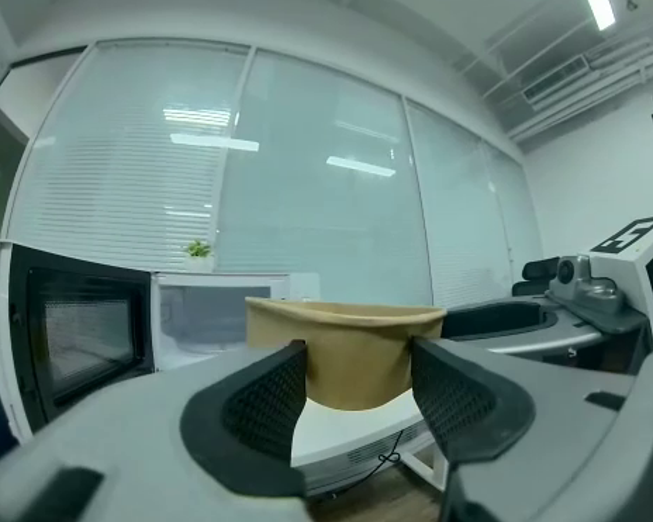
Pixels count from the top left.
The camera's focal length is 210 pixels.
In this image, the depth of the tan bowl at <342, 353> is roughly 3.4 in.
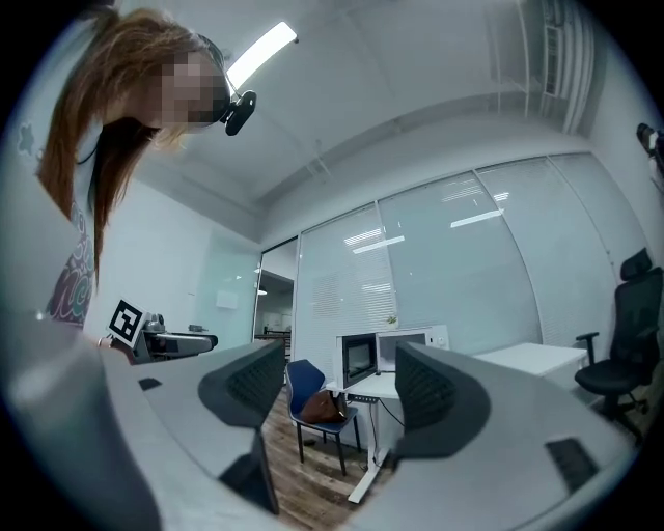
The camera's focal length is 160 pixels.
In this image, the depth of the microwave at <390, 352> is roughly 39.6 in.
